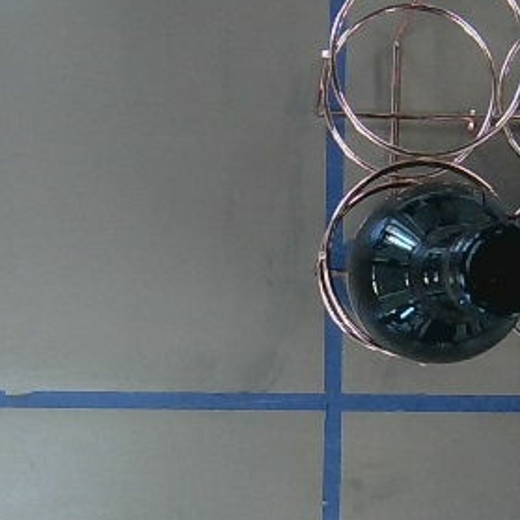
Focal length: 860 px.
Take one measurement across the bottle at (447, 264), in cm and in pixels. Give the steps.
Actual size ~ 6.8 cm
Edges: (375, 342), (500, 209)
Size in the image = sqrt((500 - 375)**2 + (342 - 209)**2) = 183 px
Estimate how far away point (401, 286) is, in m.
0.32
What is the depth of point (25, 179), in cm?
49.3
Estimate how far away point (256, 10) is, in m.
0.48
